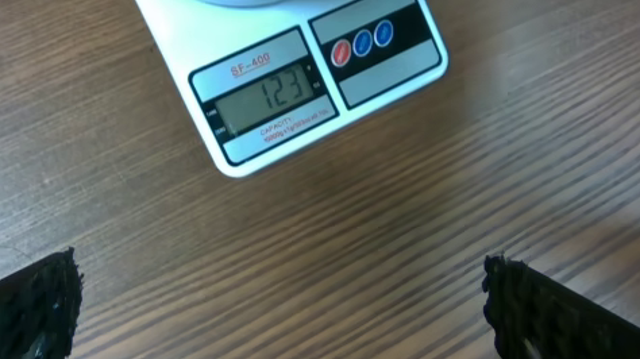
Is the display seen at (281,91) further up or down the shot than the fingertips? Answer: Up
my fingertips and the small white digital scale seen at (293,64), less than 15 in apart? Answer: Yes
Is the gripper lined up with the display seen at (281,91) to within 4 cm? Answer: Yes
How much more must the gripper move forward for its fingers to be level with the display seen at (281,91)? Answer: Around 15.5 cm
